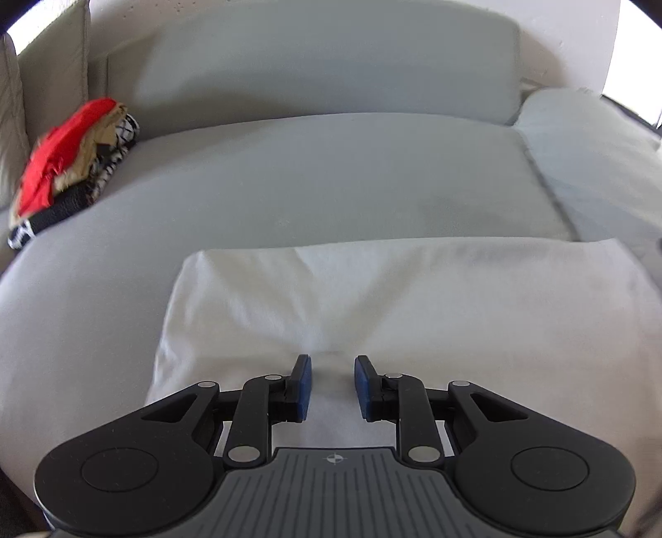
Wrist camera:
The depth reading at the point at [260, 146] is 14.9 in.
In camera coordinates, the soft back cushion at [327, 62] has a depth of 17.0 in.
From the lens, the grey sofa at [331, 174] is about 12.8 in away.
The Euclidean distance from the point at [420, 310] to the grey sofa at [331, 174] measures 8.0 in.
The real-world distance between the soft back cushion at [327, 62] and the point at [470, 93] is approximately 10.5 in.
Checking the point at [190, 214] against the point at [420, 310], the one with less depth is the point at [420, 310].
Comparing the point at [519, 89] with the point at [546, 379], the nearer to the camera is the point at [546, 379].
